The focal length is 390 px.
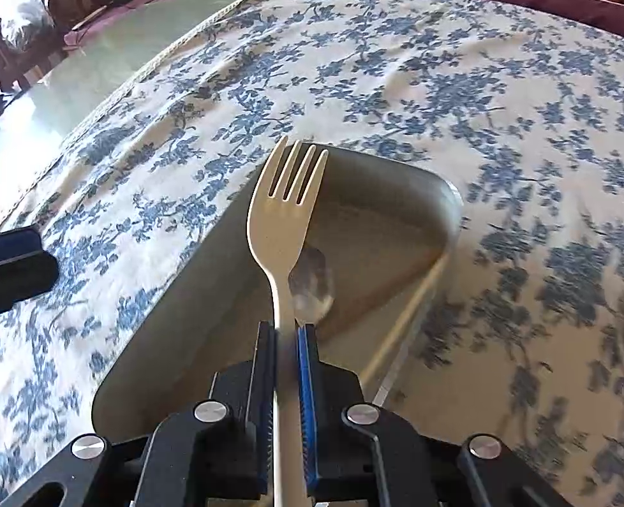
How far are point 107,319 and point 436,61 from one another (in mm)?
394

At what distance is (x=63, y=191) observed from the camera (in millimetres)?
354

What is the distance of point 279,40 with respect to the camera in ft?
1.492

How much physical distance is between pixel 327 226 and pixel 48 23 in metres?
1.815

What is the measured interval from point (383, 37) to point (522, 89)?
0.181 m

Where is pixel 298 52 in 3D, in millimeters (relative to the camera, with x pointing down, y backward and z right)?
(-239, -425, -14)

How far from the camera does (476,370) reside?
0.196 m

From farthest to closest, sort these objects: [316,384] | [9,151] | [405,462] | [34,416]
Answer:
[9,151] → [34,416] → [316,384] → [405,462]

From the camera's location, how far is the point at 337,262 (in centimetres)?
25.0

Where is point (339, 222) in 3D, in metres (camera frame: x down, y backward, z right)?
(-0.021, -0.267, 0.018)

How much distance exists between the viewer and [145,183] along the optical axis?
0.334 m

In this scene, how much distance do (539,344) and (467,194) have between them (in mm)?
118

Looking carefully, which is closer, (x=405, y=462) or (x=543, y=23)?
(x=405, y=462)

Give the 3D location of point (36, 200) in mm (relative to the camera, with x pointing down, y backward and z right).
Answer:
(-58, -363, -311)

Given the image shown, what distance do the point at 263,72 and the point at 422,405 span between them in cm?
37.8

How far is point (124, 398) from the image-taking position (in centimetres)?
18.0

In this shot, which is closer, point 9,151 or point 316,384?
point 316,384

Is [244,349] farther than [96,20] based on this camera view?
No

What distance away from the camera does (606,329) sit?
0.189 meters

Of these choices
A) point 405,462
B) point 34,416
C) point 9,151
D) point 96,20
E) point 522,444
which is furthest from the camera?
point 96,20

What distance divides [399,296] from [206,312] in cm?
11.5

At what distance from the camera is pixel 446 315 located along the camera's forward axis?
0.218 m

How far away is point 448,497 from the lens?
0.222ft
